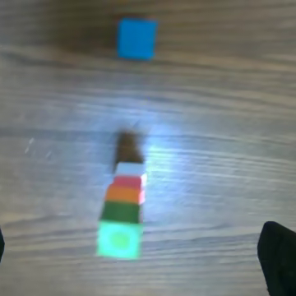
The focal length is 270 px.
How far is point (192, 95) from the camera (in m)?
0.24
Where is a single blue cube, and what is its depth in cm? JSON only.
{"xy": [136, 37], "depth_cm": 20.0}
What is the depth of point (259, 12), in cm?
21.8
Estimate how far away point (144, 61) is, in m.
0.23
